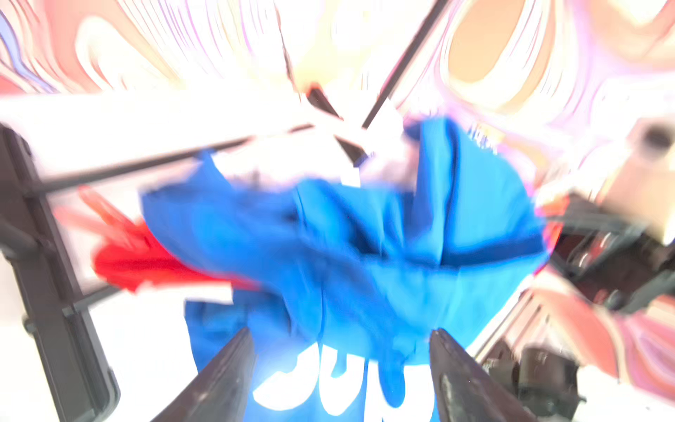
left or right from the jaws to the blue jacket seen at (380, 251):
right
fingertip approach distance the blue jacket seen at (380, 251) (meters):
0.057
